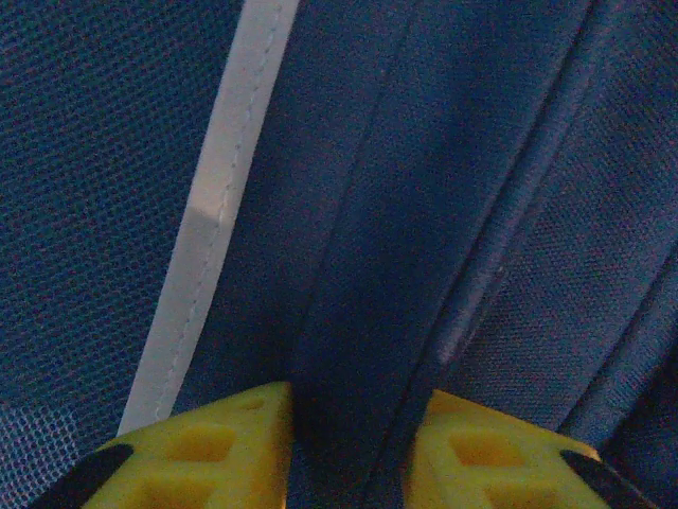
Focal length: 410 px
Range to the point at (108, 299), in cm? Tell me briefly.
The z-distance from the camera to the point at (108, 299) is 9.0 cm.
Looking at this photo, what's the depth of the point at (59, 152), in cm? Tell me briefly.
The point at (59, 152) is at a depth of 8.4 cm.
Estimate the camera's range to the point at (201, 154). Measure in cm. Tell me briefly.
The point at (201, 154) has a depth from the camera of 8.6 cm.
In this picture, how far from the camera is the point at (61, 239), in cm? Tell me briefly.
From the viewpoint of this photo, the point at (61, 239) is 8.6 cm away.
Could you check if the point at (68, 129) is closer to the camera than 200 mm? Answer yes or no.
Yes.
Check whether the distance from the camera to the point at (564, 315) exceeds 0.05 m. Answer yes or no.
Yes.
